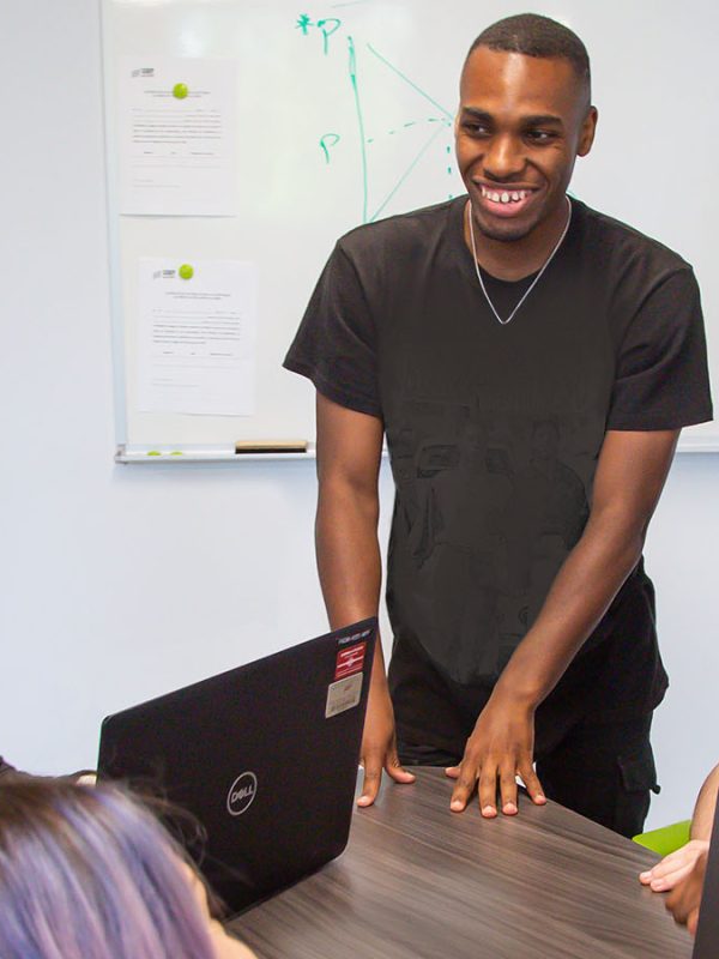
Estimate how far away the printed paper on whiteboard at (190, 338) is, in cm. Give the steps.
Edge pixels: (198, 261), (198, 415)
True size ≈ 33.6 cm
Size in the image = 415 - 261 = 154 px
Focal length ≈ 1210 px
Distance from the camera = focal length × true size / size in the image = 1210 × 33.6 / 154 = 264.0 cm
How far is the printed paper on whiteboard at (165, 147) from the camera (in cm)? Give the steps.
Edge pixels: (173, 59), (173, 217)
True size ≈ 33.4 cm
Size in the image = 217 - 59 = 158 px
Distance from the camera = focal length × true size / size in the image = 1210 × 33.4 / 158 = 255.8 cm
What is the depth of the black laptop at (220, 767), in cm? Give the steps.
Edge pixels: (97, 773), (371, 670)
True size ≈ 29.6 cm
Size in the image = √((371 - 97)² + (773 - 670)²) = 293 px
Distance from the camera = focal length × true size / size in the image = 1210 × 29.6 / 293 = 122.2 cm
